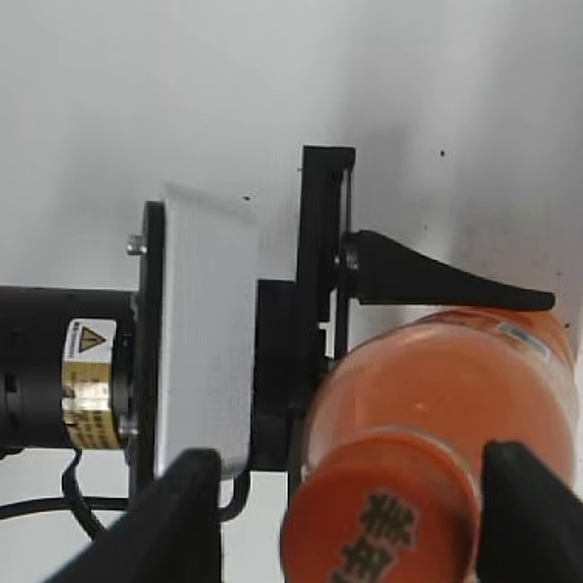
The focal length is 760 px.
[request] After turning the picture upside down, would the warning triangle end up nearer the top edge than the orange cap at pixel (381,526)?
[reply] no
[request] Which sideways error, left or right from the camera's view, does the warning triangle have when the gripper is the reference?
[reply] left
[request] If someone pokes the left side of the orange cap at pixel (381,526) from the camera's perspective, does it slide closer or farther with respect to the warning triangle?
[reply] farther
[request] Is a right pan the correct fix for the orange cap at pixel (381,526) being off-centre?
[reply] yes
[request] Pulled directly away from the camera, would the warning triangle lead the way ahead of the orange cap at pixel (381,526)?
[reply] yes
